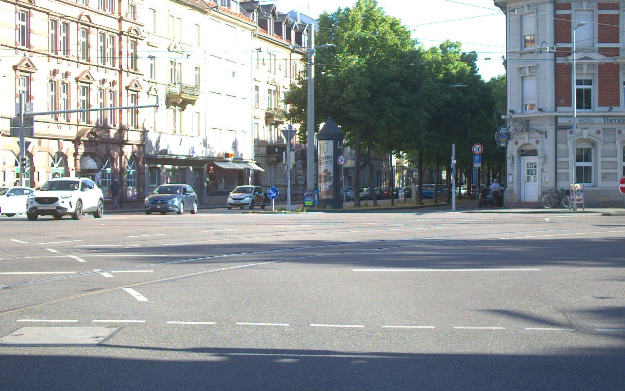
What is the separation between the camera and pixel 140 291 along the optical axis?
44.7ft

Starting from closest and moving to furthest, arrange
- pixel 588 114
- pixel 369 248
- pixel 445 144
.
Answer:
pixel 369 248, pixel 588 114, pixel 445 144

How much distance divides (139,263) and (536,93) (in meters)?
44.1

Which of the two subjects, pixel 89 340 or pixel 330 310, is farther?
pixel 330 310

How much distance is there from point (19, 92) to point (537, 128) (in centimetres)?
2781

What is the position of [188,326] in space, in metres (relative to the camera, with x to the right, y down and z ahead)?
(-1.17, 1.29, 10.68)

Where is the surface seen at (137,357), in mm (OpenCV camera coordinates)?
(-1379, 1312, 8892)

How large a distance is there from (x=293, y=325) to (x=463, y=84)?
2745 inches

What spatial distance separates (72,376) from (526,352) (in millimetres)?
3863

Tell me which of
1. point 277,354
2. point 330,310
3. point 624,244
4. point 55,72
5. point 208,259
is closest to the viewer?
point 277,354

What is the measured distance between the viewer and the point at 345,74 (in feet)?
221

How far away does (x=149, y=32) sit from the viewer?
75493 mm

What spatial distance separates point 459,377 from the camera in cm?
839

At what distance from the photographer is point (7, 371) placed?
810cm

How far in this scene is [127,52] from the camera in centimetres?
7304

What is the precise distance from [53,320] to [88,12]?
59.2 meters

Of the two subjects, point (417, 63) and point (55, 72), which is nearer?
point (55, 72)

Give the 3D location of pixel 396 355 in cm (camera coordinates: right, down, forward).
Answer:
(71, 135, 923)

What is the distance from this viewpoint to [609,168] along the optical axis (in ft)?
189

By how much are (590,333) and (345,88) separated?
185 ft

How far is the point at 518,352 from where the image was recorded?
31.3ft

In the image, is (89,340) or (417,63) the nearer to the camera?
(89,340)

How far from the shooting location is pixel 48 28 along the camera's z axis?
63041 millimetres
